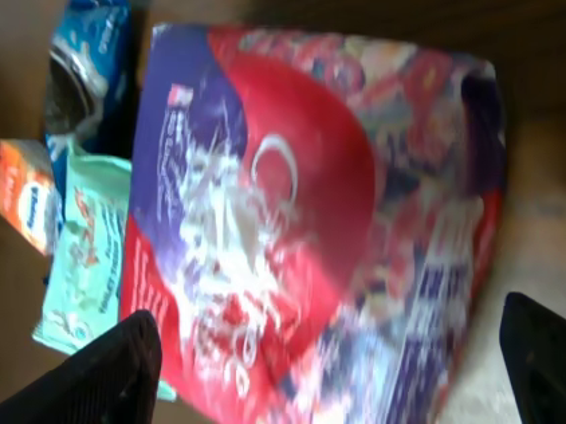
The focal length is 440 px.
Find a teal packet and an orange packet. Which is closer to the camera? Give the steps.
Teal packet: at (82, 294), depth: about 21.5 cm
Orange packet: at (22, 184), depth: about 26.6 cm
Compare the depths: 21.5 < 26.6
Closer to the camera: teal packet
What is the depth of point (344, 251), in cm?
10.7
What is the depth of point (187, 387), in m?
0.146
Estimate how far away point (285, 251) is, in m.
0.116
